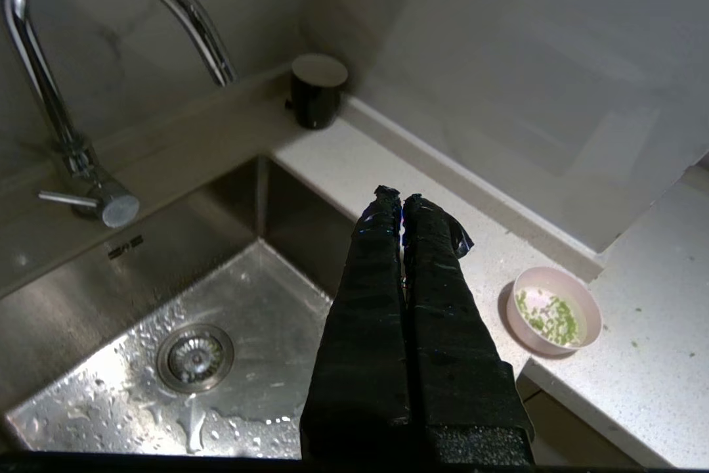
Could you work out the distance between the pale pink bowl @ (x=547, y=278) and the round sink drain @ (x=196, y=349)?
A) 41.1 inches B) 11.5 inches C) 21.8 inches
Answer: C
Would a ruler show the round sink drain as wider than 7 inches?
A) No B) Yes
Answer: A
